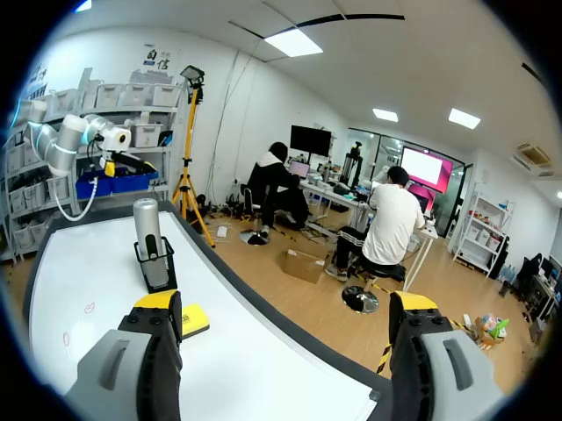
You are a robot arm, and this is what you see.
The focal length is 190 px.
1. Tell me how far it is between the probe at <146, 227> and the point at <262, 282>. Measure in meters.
The distance from the probe at <146, 227> to the point at <262, 282> is 1.39m.
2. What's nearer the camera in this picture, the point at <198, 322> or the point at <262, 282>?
In the comparison between the point at <198, 322> and the point at <262, 282>, the closer to the camera is the point at <198, 322>.
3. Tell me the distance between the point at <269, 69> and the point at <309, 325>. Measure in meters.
The vector from the point at <269, 69> to the point at <309, 325> has a length of 3.75m.
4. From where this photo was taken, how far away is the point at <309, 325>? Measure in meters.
From where the picture was taken, the point at <309, 325> is about 1.15m away.
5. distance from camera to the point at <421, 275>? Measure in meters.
Measured from the camera, the point at <421, 275> is 1.97m away.
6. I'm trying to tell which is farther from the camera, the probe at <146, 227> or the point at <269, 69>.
Of the pair the probe at <146, 227> and the point at <269, 69>, the one farther out is the point at <269, 69>.
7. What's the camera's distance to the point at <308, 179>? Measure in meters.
The camera sees the point at <308, 179> at a depth of 2.26m.
